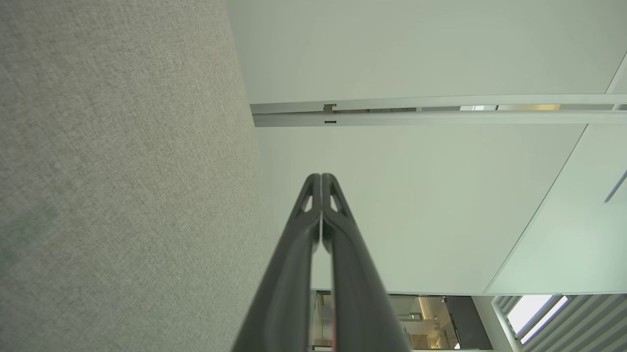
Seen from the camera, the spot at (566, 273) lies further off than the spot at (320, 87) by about 0.280 meters.
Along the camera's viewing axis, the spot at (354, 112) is 0.696 meters out.
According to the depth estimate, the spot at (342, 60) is 0.611 meters from the camera.
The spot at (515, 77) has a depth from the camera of 0.602 meters.
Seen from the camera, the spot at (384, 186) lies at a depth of 0.815 meters.
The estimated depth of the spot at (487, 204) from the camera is 0.809 meters.
